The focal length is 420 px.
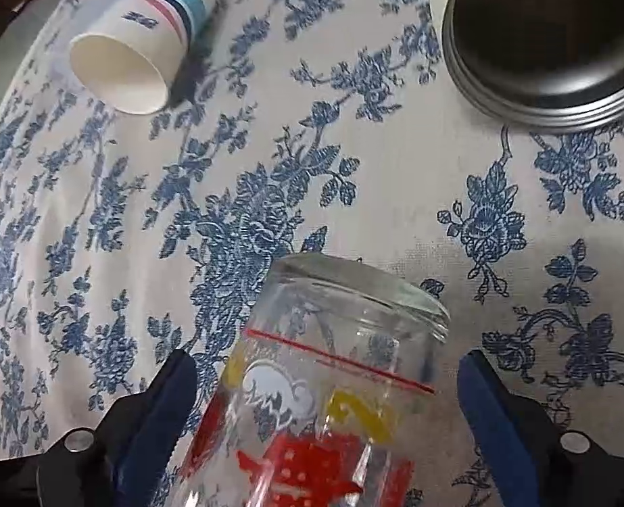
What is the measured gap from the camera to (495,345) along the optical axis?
0.12m

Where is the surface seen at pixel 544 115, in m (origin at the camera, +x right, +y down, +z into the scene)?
(0.087, -0.052, 0.133)

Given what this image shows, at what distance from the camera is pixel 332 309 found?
3.62 inches

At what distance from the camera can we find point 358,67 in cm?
18.4

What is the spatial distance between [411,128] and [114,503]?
160mm

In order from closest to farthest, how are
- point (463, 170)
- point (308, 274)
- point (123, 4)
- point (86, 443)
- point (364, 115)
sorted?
1. point (86, 443)
2. point (308, 274)
3. point (463, 170)
4. point (364, 115)
5. point (123, 4)

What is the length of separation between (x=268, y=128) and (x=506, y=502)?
17.6 centimetres

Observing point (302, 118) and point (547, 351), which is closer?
point (547, 351)

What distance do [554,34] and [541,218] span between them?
76 millimetres

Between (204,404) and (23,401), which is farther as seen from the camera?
(23,401)

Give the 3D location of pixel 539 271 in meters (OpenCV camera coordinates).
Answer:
(0.076, 0.006, 0.124)

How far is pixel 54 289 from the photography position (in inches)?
8.53

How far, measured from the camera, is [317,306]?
9.3 cm

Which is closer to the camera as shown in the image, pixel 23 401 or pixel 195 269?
pixel 195 269

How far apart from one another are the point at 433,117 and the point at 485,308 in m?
0.08

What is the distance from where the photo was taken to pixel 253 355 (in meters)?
0.09

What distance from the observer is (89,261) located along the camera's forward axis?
0.21 meters

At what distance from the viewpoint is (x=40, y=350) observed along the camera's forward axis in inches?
8.10

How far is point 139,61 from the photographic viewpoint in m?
0.20

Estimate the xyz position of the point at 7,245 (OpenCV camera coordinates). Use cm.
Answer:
(-23.8, -0.6, 26.3)

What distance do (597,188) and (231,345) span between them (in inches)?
5.98

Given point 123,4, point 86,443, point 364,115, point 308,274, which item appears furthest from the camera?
point 123,4

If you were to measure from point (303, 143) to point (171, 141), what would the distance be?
84mm
